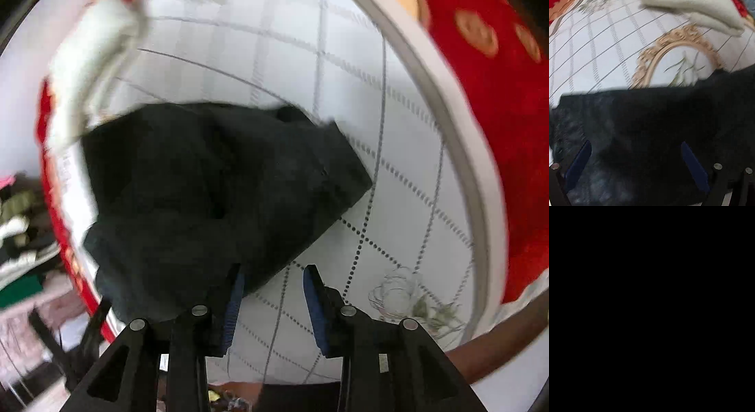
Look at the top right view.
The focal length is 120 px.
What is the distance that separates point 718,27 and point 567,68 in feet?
1.296

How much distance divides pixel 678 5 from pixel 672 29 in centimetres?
7.9

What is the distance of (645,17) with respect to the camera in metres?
0.253

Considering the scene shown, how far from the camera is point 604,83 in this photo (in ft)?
0.672

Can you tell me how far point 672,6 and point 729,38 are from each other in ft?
0.571

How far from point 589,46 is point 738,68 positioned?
1.150 feet

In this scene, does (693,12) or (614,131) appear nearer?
(614,131)

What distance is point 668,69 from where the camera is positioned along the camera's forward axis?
0.218 metres

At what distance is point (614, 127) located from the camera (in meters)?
0.169

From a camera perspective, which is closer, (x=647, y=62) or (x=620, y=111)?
(x=620, y=111)

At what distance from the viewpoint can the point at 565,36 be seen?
9.05 inches

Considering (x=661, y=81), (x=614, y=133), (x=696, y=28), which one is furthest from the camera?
(x=696, y=28)

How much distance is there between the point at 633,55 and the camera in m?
0.221

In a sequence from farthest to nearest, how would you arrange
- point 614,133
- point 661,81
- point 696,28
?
point 696,28 > point 661,81 > point 614,133

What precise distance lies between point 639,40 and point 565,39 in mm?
199

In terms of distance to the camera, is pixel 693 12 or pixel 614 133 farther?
pixel 693 12

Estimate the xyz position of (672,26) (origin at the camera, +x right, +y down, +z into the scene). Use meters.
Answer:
(0.055, -0.181, 0.249)

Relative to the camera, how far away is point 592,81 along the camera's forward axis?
20.5 cm

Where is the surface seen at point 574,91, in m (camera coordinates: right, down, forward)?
(-0.145, -0.023, 0.198)

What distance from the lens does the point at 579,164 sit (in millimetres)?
74

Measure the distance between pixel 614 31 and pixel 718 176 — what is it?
0.301 metres

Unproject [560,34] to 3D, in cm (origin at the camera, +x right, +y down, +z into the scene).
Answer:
(-24.6, -20.0, 23.3)

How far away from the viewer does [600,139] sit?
0.163 m
